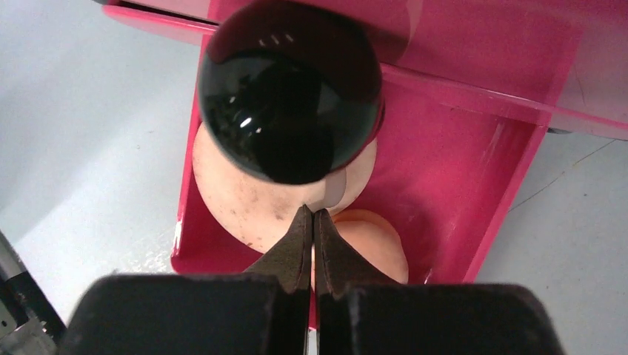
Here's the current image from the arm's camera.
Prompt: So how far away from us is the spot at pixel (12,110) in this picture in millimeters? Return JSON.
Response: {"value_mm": 257}

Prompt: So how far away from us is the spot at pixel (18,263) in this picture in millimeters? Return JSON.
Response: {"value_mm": 291}

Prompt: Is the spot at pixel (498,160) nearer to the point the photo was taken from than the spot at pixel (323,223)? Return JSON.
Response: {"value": false}

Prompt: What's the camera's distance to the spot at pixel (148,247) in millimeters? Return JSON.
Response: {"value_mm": 254}

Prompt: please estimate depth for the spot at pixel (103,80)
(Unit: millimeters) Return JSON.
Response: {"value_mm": 234}

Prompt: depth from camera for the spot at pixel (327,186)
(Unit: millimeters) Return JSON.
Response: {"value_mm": 132}

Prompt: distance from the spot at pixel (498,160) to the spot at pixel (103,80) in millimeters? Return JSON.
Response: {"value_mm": 271}

